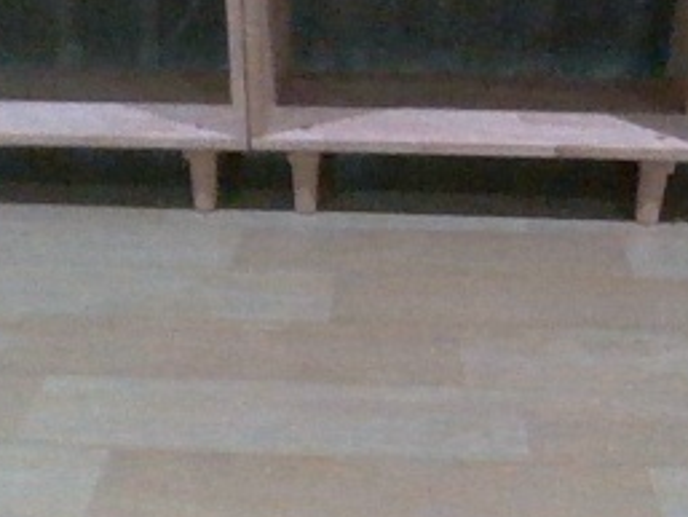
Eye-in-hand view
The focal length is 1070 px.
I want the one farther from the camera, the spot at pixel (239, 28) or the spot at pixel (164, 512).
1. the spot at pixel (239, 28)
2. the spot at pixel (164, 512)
1

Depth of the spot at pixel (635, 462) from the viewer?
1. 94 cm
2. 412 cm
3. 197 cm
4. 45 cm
1

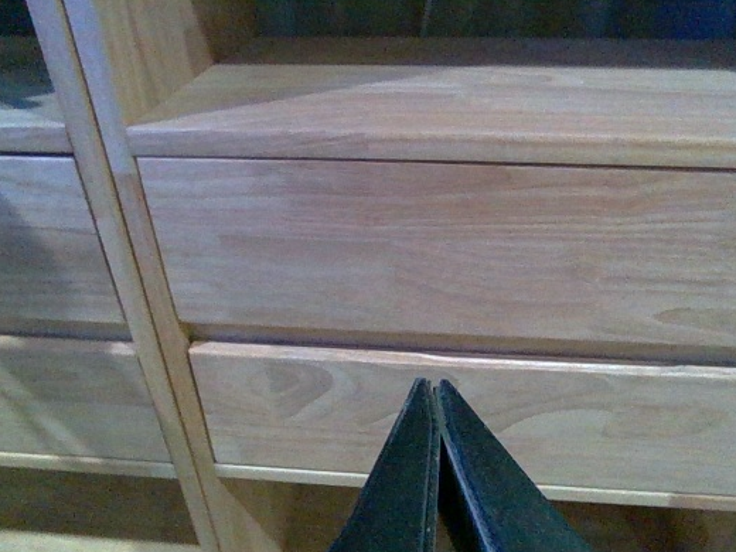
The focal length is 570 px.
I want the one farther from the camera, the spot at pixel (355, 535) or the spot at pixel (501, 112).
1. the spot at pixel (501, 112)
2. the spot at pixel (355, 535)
1

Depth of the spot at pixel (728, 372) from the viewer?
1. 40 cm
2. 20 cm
1

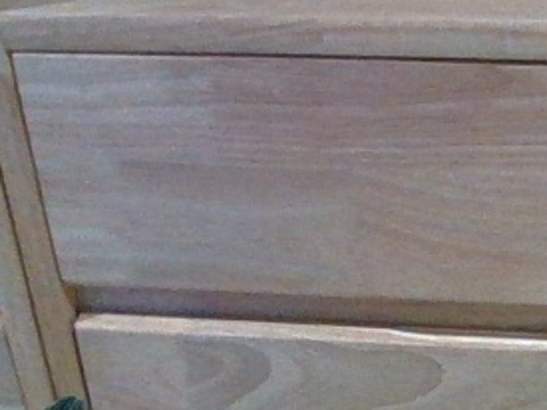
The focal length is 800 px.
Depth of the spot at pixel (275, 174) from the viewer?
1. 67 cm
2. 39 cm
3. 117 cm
2

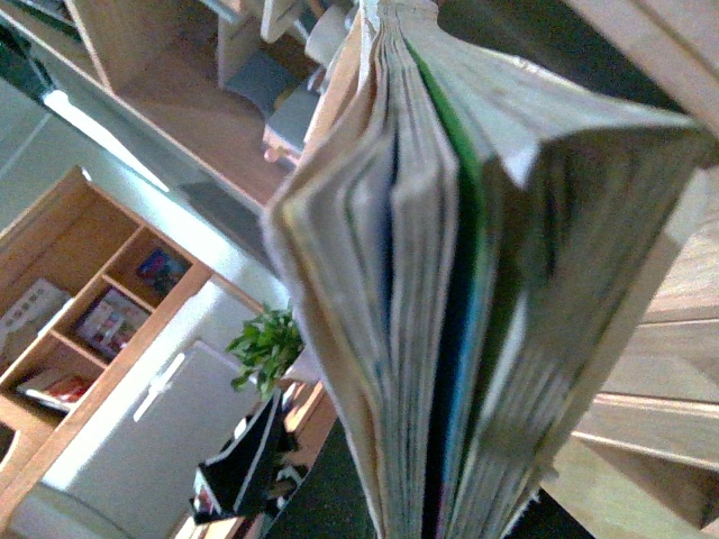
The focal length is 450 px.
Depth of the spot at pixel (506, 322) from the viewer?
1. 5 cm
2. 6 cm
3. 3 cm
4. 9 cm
2

